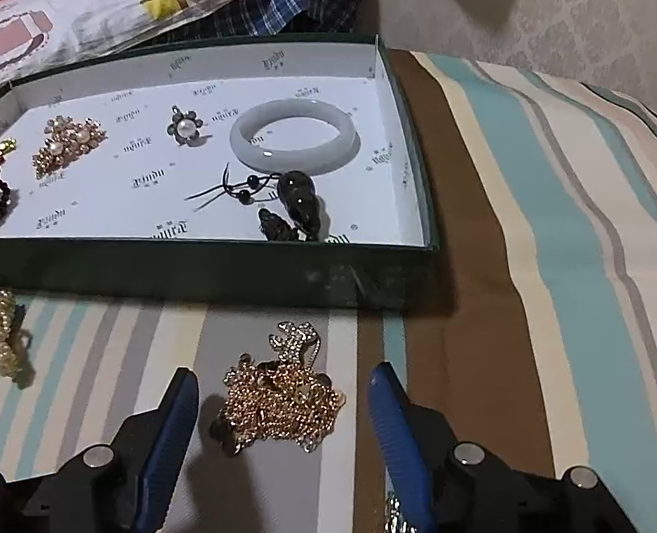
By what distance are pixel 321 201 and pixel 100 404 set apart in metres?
0.128

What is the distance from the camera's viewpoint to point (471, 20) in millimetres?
674

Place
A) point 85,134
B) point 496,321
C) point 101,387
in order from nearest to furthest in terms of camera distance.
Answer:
point 101,387, point 496,321, point 85,134

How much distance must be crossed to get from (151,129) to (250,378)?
0.188 meters

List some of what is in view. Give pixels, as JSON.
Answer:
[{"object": "heaped gold chain", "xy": [281, 400]}]

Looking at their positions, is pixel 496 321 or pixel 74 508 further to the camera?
pixel 496 321

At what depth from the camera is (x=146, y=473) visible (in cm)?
6.9

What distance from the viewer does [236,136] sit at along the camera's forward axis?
21.2cm

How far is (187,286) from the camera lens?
0.462ft

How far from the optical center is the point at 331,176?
200mm

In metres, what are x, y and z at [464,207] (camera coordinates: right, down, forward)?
(0.065, -0.028, 0.186)

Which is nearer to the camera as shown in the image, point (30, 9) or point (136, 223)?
point (136, 223)

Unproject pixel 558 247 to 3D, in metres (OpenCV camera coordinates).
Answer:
(0.110, -0.010, 0.172)

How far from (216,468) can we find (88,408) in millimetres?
52

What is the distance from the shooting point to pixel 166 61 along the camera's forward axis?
268 mm

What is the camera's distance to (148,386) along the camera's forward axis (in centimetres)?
12.7

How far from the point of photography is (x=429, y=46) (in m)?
0.785

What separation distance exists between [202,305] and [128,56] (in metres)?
0.239
